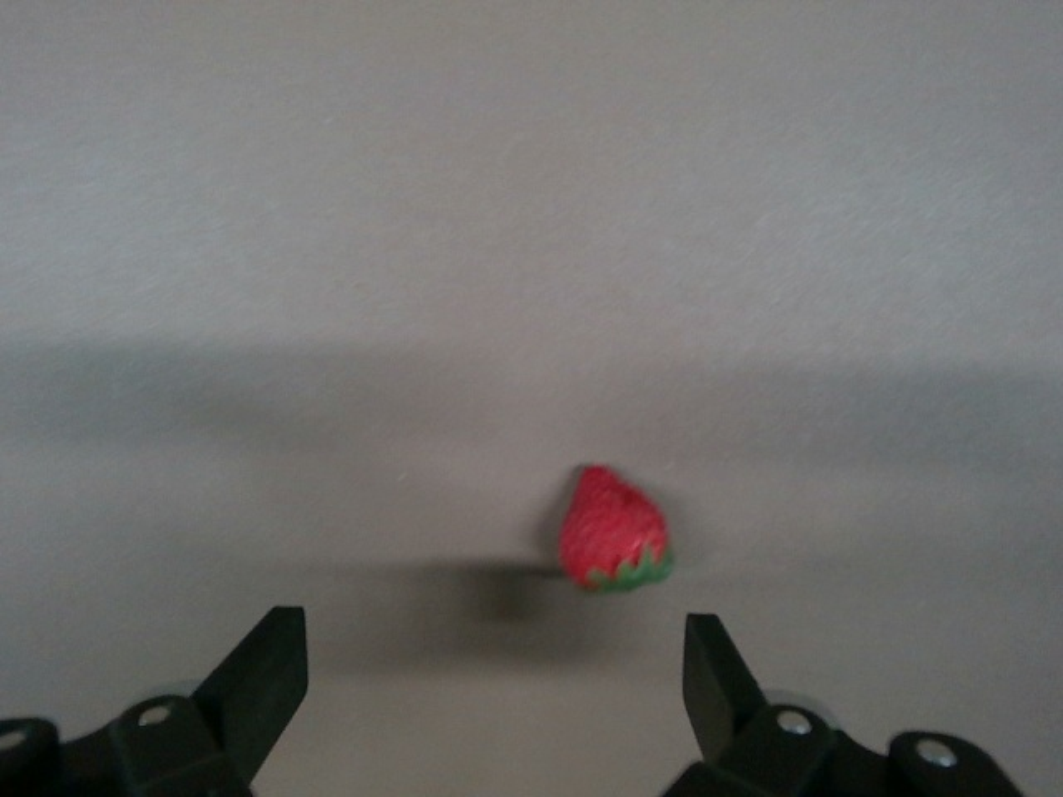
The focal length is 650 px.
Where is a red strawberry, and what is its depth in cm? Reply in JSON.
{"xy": [615, 532], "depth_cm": 17.6}
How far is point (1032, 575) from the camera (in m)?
0.20
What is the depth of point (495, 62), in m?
0.18
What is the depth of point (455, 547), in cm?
19.9
